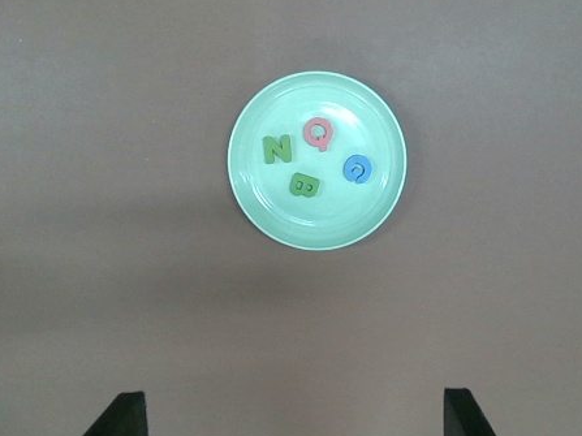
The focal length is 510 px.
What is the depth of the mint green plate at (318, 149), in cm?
56.8
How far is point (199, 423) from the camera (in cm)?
64.7
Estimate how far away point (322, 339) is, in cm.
62.1
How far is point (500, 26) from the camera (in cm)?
55.0
